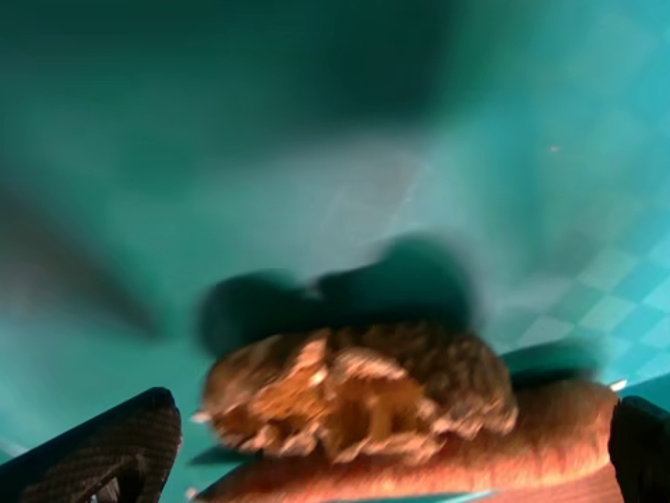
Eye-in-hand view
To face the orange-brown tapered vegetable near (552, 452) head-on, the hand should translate 41 mm to the right and 25 mm down.
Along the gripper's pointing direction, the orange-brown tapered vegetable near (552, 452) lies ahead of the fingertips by 12 mm.
